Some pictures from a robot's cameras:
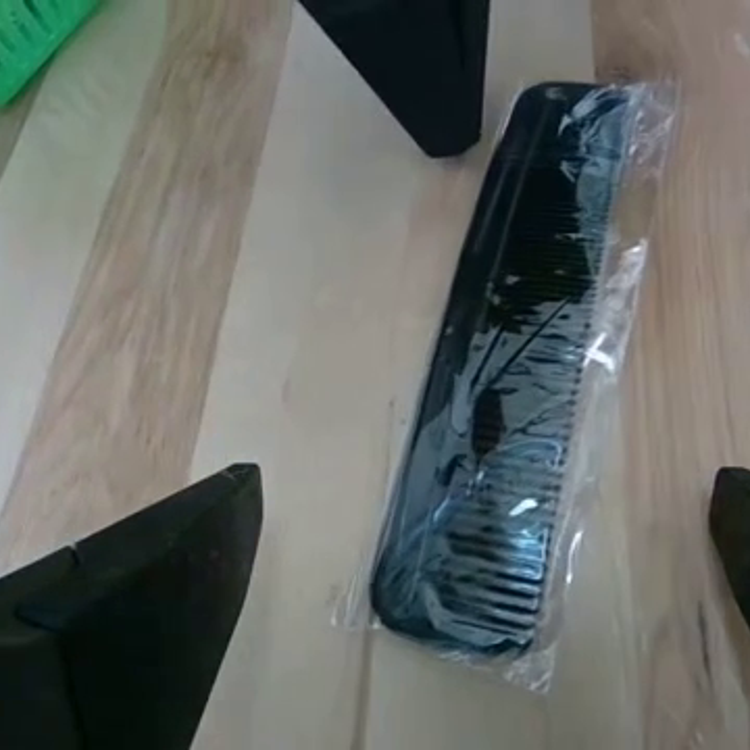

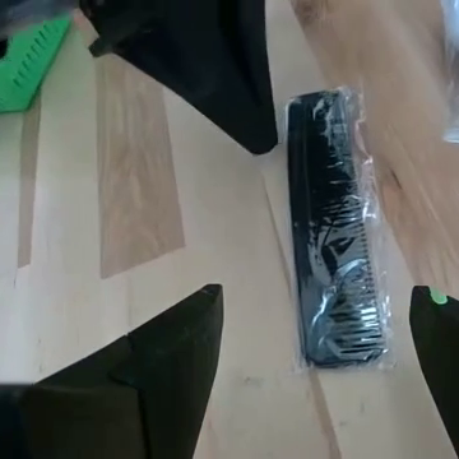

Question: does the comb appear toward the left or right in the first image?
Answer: Right

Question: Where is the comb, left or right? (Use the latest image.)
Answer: Right

